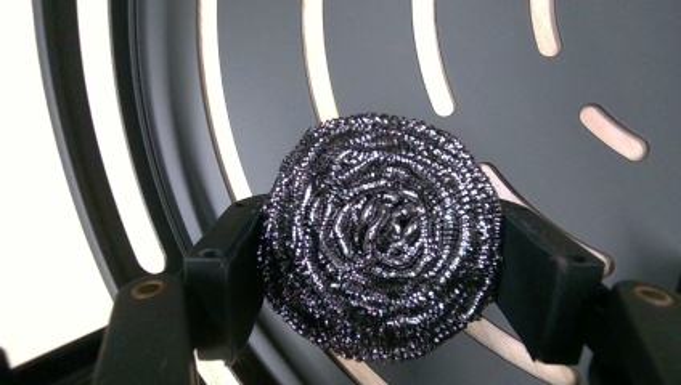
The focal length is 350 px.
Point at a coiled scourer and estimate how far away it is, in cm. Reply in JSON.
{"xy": [379, 257], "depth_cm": 7.9}
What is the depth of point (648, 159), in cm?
12.0
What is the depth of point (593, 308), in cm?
6.6
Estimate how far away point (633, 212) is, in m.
0.120
